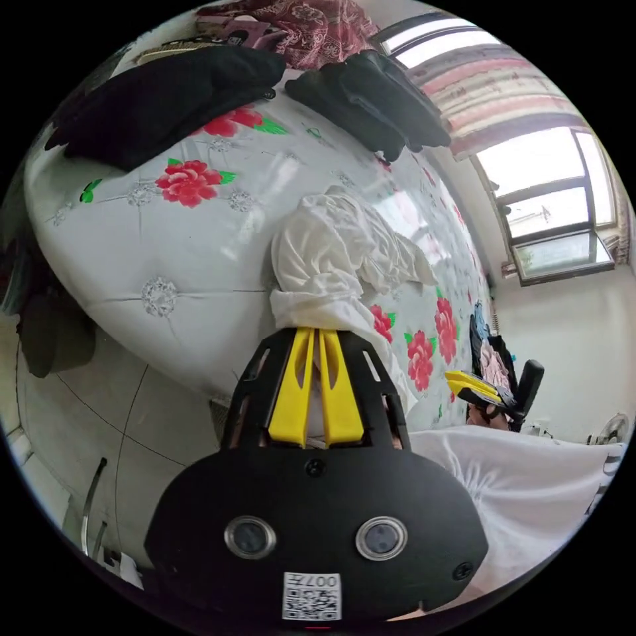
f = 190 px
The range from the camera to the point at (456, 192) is 120.6 cm.
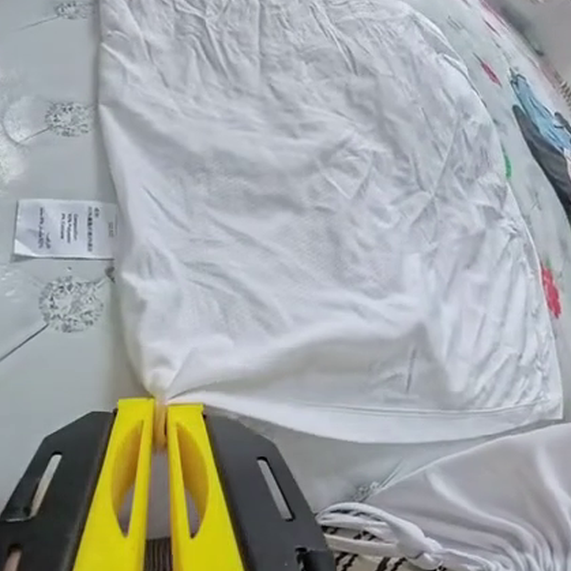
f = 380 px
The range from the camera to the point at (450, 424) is 30.4 cm.
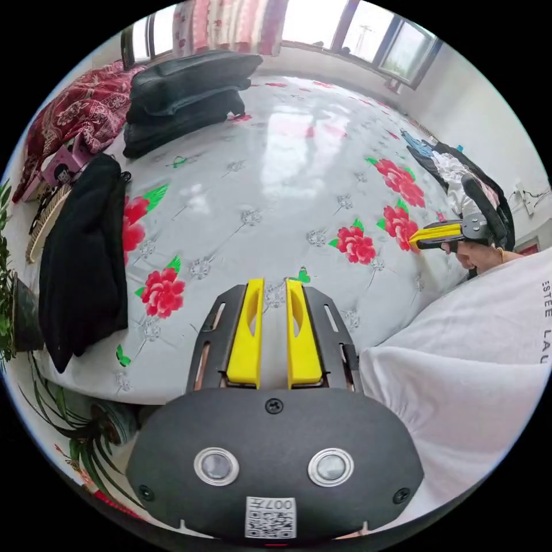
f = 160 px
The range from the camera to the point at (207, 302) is 21.5 cm.
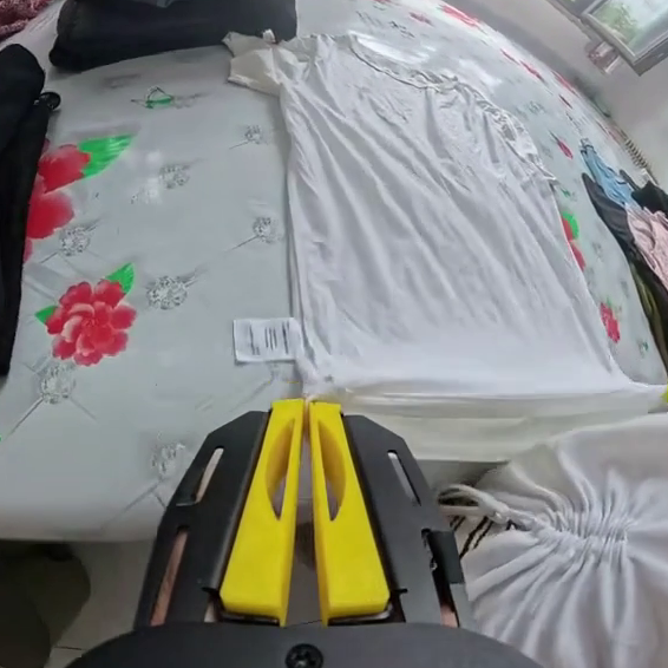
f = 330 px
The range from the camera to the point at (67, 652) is 51.6 cm.
